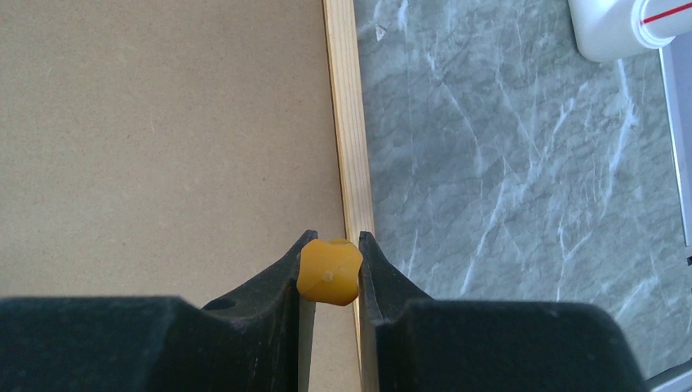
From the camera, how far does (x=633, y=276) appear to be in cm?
27.2

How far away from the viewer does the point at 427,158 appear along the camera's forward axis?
0.226 meters

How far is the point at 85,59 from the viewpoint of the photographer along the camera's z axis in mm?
182

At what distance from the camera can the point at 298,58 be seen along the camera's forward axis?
0.665ft

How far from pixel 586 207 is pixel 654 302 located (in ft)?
0.353

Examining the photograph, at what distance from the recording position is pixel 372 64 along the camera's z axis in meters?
0.211

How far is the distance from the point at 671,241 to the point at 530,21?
0.207 metres

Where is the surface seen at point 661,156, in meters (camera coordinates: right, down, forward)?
(0.232, -0.029, 0.263)

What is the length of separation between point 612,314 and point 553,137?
150mm

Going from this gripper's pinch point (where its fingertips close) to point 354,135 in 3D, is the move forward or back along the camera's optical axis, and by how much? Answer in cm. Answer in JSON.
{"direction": "forward", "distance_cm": 5.8}

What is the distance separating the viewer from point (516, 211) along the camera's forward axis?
0.244 metres

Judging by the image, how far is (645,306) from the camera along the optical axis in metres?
0.278

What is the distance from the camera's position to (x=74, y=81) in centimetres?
18.2

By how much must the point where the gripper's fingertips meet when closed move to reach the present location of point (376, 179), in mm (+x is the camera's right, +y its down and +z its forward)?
(21, -28, 71)

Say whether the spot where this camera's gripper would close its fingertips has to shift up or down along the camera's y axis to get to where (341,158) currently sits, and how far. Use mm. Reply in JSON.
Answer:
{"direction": "up", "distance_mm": 40}

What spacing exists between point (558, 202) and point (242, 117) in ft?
0.722

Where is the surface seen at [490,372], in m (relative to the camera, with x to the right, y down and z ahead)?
(0.012, 0.015, 0.030)

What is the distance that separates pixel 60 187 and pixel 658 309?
1.385 feet

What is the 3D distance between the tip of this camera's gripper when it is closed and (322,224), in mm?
69

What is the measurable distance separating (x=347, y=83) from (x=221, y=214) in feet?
0.342

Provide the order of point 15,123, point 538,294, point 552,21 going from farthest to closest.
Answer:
1. point 538,294
2. point 552,21
3. point 15,123

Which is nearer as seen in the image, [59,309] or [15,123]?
[59,309]

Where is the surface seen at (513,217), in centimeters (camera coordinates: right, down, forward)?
(11.1, 1.6, 24.4)

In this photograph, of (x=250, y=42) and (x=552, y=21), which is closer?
(x=250, y=42)

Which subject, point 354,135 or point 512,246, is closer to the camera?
point 354,135

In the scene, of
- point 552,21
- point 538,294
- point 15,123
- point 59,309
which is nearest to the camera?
point 59,309

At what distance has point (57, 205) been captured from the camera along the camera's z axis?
0.185m
